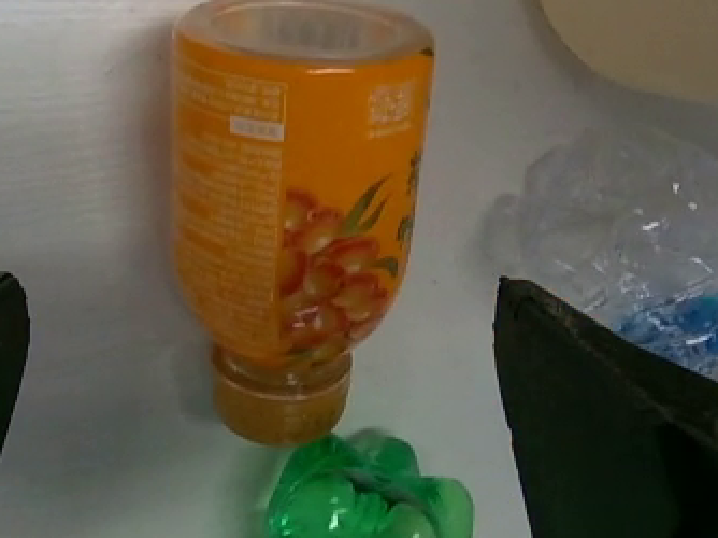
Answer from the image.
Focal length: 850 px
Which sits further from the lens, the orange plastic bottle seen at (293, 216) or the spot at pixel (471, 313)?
The spot at pixel (471, 313).
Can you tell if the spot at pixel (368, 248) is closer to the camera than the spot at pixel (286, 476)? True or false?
True.
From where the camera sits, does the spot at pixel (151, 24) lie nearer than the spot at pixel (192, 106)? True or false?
False.
